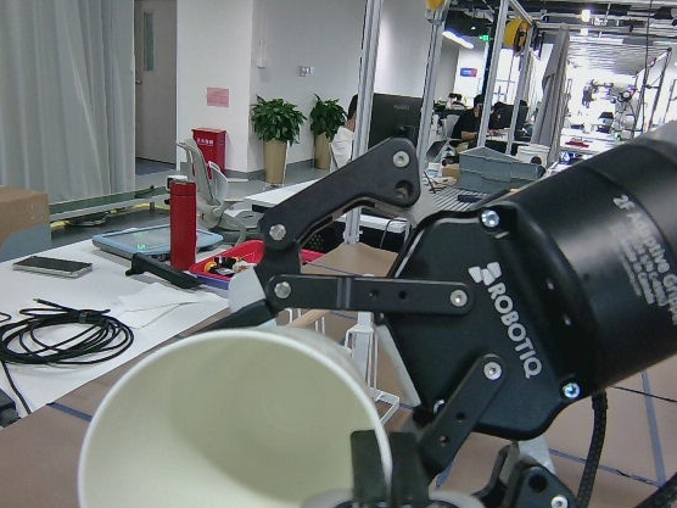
[request] how far away is the point at <118, 240> from the camera in this shot
[reply] 1.50 m.
[request] Tell me which of the point at <267, 416> and the point at <54, 262> is more distant from the lens.
[reply] The point at <54, 262>.
[request] Distance of the point at <407, 285> from the lens?
[reply] 0.18 m.
[request] Please compare the point at <15, 262> and the point at <12, 104> and say which is nearer to the camera.
[reply] The point at <15, 262>.
[request] What distance separates the point at <571, 223> from the camera?
[reply] 0.17 m.
